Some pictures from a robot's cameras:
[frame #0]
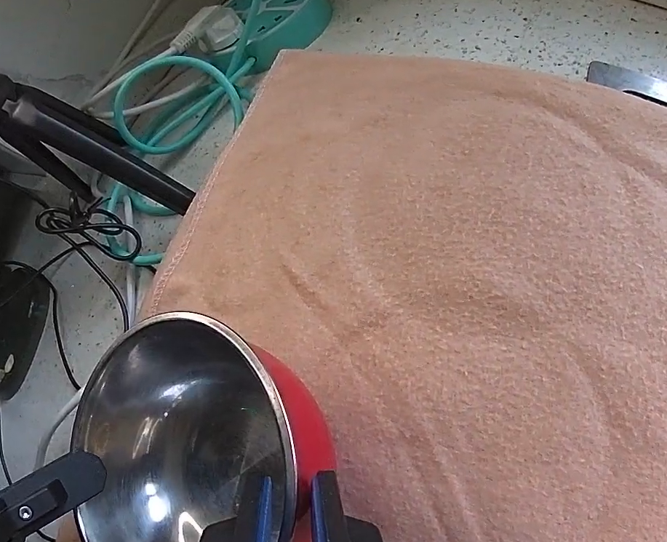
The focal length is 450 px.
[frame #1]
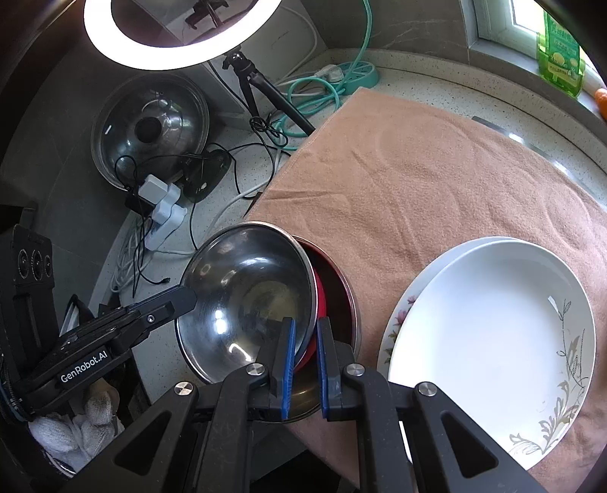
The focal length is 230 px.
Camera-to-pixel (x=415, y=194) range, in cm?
roughly 21.4 centimeters
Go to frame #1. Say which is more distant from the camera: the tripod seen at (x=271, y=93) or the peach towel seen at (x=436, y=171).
the tripod
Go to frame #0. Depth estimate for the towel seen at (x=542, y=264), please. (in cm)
roughly 15.9 centimeters
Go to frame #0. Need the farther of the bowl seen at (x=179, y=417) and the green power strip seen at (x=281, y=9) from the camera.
the green power strip
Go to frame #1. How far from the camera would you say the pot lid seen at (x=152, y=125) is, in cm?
roughly 36.6 centimeters
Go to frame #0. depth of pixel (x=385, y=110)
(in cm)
roughly 22.3 centimeters
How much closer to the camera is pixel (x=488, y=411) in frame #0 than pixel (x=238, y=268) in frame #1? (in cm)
3.1 centimeters
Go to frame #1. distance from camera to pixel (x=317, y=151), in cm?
roughly 28.9 centimeters
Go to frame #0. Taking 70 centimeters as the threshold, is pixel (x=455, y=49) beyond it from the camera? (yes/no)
no
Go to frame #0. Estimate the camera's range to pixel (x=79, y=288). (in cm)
roughly 33.6 centimeters
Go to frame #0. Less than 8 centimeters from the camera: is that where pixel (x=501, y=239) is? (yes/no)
no
